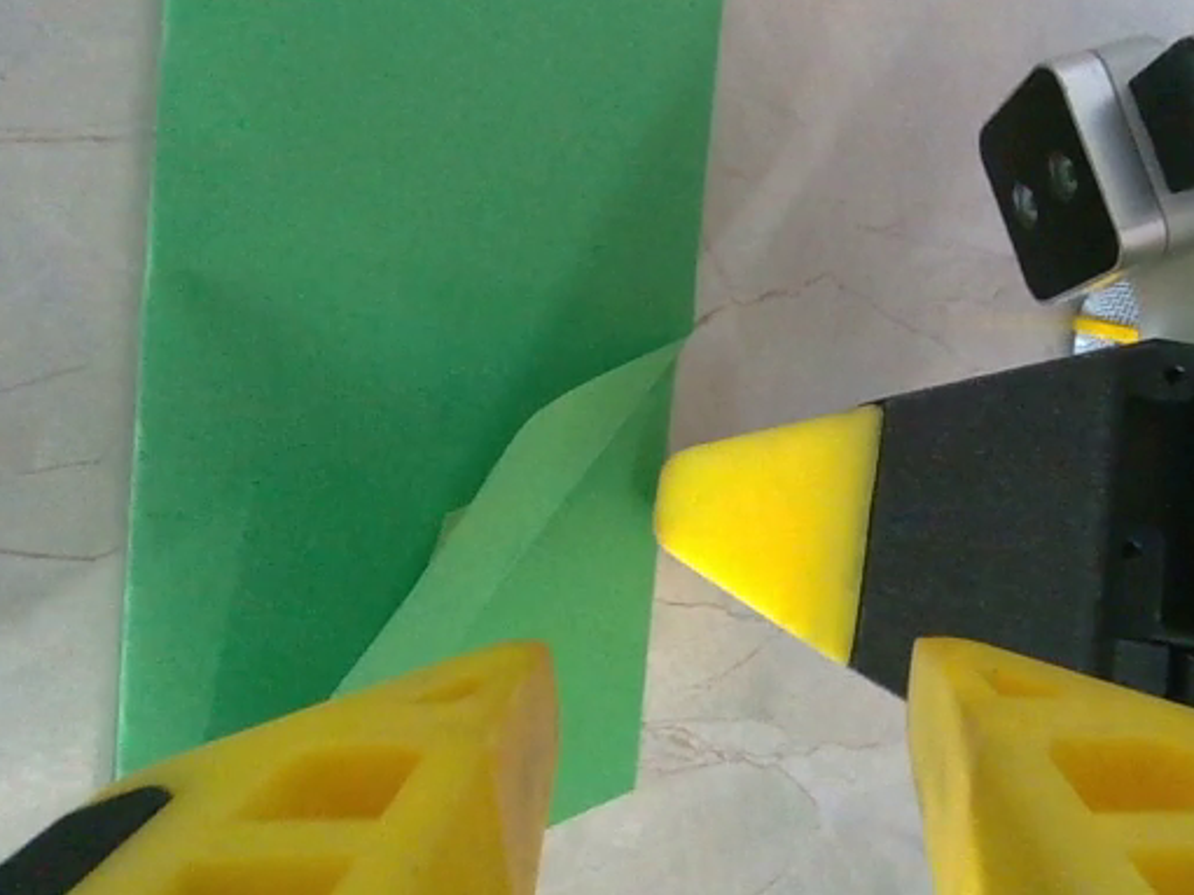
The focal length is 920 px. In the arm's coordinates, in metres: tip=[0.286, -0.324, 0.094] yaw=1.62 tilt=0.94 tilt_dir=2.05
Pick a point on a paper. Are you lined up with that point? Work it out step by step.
Paper: pixel (412, 176)
Where the gripper would land if lowered straight down: (354, 542)
Gap right in the picture ≈ 0.011 m
Gap up in the picture ≈ 0.055 m
Picture right, in the arm's axes = (cos(yaw), sin(yaw)) = (cos(1.62), sin(1.62)) = (-0.049, 0.999)
Picture up, in the arm's axes = (-sin(yaw), cos(yaw)) = (-0.999, -0.049)
Move = gap right · picture right + gap up · picture up = 0.011 · (-0.049, 0.999) + 0.055 · (-0.999, -0.049) = (-0.055, 0.008) m
New position = tip + move = (0.286, -0.324) + (-0.055, 0.008) = (0.231, -0.316) m
Length of the move = √((-0.055)² + 0.008²) = 0.056 m
Lined up (within 0.02 m)? 0.056 ≥ 0.02, so no
